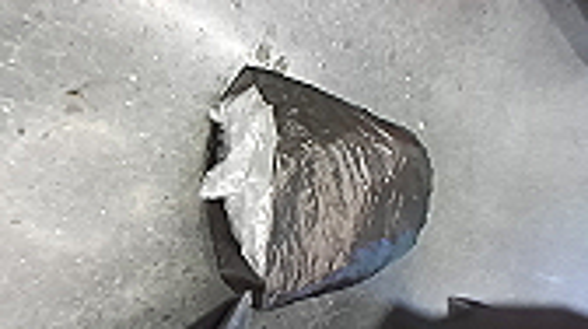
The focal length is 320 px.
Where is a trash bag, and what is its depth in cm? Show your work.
Position in the image: (351, 194)
Endpoints: (302, 298), (328, 93)
Span in pixels = sqrt((328 - 302)^2 + (298 - 93)^2) = 207 px
Real span ≈ 27.3 cm
Distance = focal length * real span / span in pixels = 320 * 27.3 / 207 = 42.2 cm
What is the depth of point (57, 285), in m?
0.435
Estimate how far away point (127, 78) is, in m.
0.467
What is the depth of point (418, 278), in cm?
77.6
